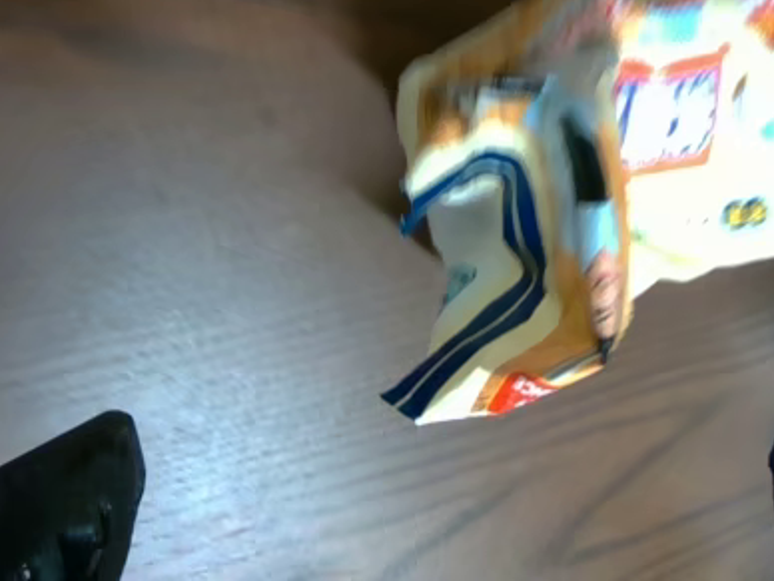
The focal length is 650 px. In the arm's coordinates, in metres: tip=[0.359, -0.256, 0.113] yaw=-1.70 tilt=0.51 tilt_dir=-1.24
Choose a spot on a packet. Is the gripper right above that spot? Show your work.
Packet: pixel (547, 202)
Spot straight below the gripper: (276, 251)
Error right in the image ≈ 0.052 m
Error up in the image ≈ 0.024 m
Image right, in the arm's axes = (cos(yaw), sin(yaw)) = (cos(-1.70), sin(-1.70)) = (-0.129, -0.992)
Image up, in the arm's axes = (-sin(yaw), cos(yaw)) = (0.992, -0.129)
Move = error right · image right + error up · image up = 0.052 · (-0.129, -0.992) + 0.024 · (0.992, -0.129) = (0.017, -0.055) m
New position = tip + move = (0.359, -0.256) + (0.017, -0.055) = (0.376, -0.311) m
Distance to move = √(0.017² + (-0.055)²) = 0.058 m
Lined up (within 0.02 m)? 0.058 ≥ 0.02, so no
